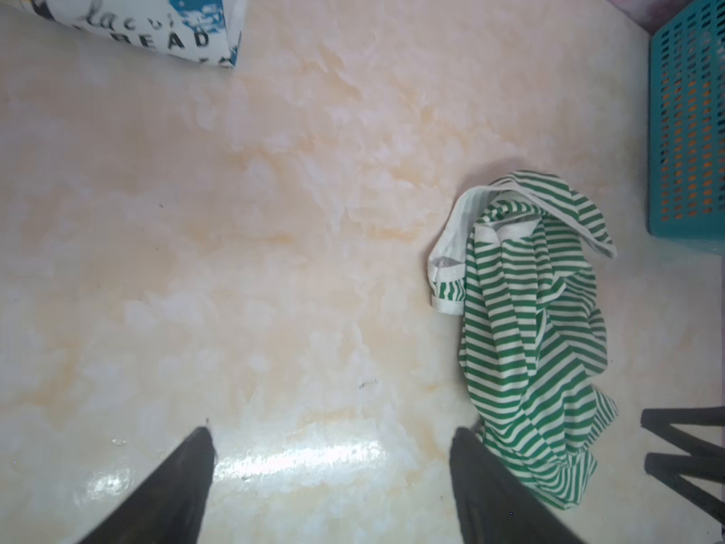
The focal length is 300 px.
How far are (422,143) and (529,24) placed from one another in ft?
0.70

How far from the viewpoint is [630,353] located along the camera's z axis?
43.8 centimetres

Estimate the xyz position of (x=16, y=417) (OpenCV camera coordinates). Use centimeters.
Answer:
(-18.9, 7.4, 14.7)

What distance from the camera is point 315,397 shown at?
22.9 centimetres

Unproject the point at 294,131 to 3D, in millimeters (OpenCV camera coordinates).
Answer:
(-53, -100, 227)

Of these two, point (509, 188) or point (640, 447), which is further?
point (640, 447)

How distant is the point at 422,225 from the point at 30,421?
295 mm

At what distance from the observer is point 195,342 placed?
19.0cm

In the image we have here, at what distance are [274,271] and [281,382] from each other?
7.5 cm

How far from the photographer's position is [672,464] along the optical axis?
0.708 ft

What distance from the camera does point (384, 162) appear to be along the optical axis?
265 mm

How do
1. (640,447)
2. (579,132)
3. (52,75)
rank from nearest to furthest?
(52,75) → (579,132) → (640,447)

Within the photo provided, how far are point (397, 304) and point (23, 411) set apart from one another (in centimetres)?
24.9

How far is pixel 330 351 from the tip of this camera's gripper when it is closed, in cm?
14.3

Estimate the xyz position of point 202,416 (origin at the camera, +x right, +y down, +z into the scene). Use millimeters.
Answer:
(-106, 89, 191)

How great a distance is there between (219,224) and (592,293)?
35.7cm

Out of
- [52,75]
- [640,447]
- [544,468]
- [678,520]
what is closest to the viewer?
[52,75]

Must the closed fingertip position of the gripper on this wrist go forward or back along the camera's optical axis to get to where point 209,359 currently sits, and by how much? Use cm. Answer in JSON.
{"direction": "forward", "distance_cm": 10.1}

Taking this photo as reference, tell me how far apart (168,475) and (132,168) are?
180 millimetres

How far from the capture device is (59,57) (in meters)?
0.16

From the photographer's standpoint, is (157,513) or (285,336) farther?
(285,336)

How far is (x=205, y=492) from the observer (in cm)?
8.6

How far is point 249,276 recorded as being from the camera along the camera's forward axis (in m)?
0.21

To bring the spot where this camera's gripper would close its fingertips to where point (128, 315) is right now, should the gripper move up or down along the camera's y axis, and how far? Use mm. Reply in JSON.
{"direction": "up", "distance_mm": 26}

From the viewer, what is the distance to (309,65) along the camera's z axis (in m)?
0.23

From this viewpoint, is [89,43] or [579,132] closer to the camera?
[89,43]

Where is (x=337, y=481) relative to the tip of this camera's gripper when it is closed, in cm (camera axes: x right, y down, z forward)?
(-1.0, 10.1, 14.2)
